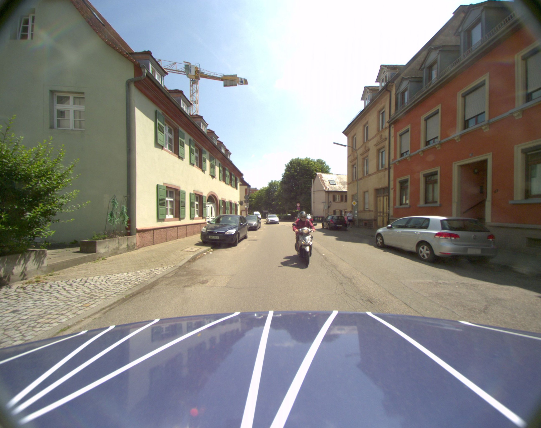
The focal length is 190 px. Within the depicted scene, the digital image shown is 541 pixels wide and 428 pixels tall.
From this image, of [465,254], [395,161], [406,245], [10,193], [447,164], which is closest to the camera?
[10,193]

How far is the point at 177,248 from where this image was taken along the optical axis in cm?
842

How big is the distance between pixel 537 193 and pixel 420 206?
15.3 feet

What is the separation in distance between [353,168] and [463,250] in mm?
17747

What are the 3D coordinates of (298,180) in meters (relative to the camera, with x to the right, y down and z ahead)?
(5.82, -7.72, 41.76)

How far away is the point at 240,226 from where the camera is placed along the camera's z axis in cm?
995

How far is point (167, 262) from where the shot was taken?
6.32 m

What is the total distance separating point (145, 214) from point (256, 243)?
547 cm

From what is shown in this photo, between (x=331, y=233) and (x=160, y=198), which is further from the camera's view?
(x=331, y=233)

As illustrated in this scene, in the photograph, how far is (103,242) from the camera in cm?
625

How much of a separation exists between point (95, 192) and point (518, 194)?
15.6 metres

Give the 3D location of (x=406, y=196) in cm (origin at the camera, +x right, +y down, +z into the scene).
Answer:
(920, -134, 1291)

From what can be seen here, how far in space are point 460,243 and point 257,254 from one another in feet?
21.2

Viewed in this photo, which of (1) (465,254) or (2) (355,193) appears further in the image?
(2) (355,193)

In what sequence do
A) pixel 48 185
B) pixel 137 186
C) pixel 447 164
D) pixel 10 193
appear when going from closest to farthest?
pixel 10 193
pixel 48 185
pixel 137 186
pixel 447 164

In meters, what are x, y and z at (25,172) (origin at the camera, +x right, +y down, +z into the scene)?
(-5.17, -0.92, 3.99)

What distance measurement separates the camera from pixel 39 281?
171 inches

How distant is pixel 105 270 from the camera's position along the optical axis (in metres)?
5.38

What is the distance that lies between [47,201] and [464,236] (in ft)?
35.9

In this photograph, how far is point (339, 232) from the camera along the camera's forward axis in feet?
56.4

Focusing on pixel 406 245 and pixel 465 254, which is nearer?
pixel 465 254

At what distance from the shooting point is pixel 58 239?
7139mm

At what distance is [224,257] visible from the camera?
7.39 metres
